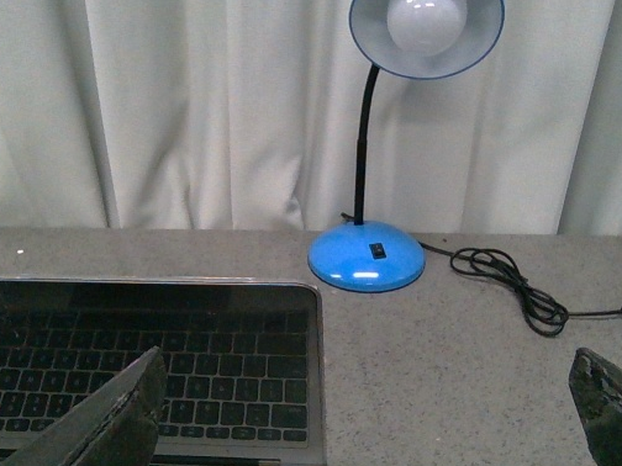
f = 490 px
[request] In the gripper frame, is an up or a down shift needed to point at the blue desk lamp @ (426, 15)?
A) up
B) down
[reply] A) up
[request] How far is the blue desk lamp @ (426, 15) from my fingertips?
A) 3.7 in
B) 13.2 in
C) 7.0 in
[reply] B) 13.2 in
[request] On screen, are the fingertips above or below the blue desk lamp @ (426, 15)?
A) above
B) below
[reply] B) below
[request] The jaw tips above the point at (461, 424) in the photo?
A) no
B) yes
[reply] B) yes
